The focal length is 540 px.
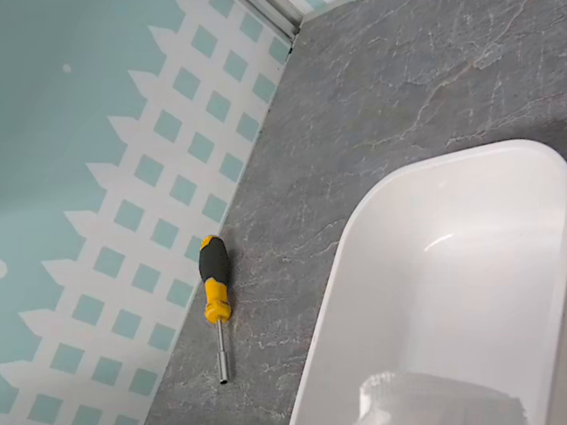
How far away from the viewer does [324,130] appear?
1.941ft

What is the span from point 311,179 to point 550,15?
0.26 m

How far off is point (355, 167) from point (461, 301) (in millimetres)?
204

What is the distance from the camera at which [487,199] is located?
325 mm

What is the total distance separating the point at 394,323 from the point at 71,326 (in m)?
0.47

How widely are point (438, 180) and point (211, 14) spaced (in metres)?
0.54

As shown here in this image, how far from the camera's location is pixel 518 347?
29.3 cm

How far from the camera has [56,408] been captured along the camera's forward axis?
26.57 inches

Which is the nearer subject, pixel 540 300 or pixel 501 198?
pixel 540 300

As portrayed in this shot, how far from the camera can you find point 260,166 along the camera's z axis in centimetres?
68.4

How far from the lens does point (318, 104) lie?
62.6cm

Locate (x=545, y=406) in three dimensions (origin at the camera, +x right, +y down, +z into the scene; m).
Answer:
(0.109, 0.075, 0.205)

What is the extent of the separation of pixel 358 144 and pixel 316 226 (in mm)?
84

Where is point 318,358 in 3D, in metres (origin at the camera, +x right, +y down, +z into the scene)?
(0.023, 0.088, 0.337)

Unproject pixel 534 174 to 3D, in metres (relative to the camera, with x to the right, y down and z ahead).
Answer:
(0.137, -0.019, 0.283)

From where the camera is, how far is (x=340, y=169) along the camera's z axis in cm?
53.3

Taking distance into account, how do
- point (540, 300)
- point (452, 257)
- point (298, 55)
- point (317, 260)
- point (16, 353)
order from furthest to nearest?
point (298, 55)
point (16, 353)
point (317, 260)
point (452, 257)
point (540, 300)

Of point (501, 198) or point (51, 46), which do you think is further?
point (51, 46)

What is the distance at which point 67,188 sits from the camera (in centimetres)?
68.6

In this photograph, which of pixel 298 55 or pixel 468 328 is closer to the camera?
pixel 468 328

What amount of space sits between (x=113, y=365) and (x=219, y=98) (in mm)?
364

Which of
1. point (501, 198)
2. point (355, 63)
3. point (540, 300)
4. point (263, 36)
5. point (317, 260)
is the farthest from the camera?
point (263, 36)

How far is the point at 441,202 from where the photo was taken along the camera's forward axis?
0.35 metres
